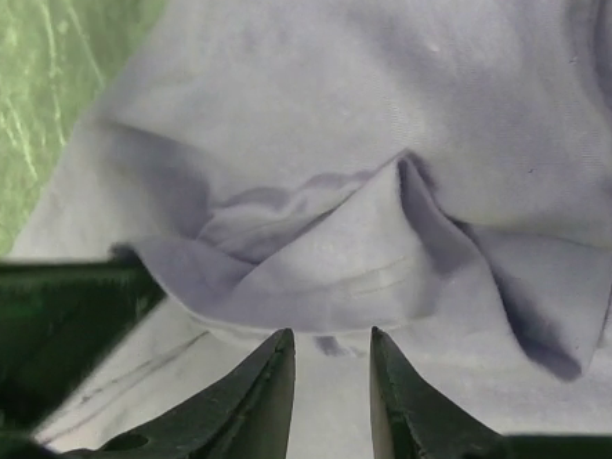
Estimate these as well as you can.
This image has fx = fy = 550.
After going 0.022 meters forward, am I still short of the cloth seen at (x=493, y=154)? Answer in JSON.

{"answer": true}

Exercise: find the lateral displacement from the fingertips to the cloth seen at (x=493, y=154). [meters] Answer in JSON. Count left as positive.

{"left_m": -0.046}

